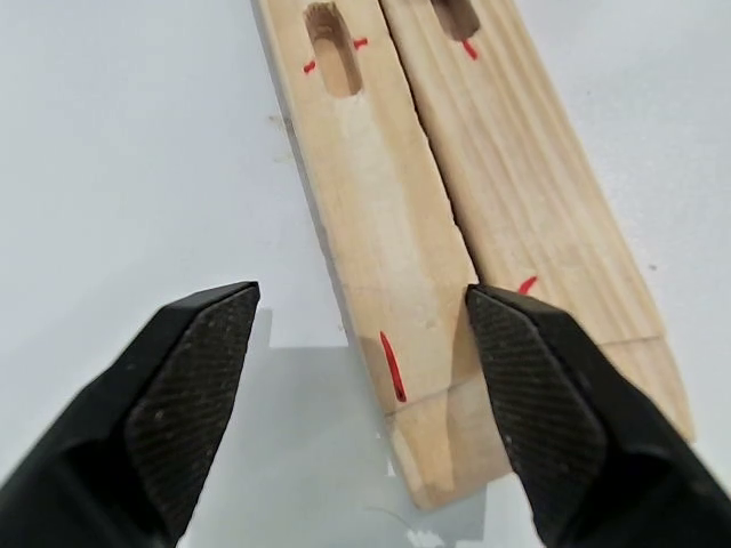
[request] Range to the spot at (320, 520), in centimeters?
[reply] 10.7 cm
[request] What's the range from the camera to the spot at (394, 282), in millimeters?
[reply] 105 mm
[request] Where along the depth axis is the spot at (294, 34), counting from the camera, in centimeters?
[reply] 12.4 cm
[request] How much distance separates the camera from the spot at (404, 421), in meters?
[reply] 0.099 m
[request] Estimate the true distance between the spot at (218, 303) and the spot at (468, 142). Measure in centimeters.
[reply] 9.3 cm
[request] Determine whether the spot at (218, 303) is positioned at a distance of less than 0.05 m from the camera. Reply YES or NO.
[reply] NO
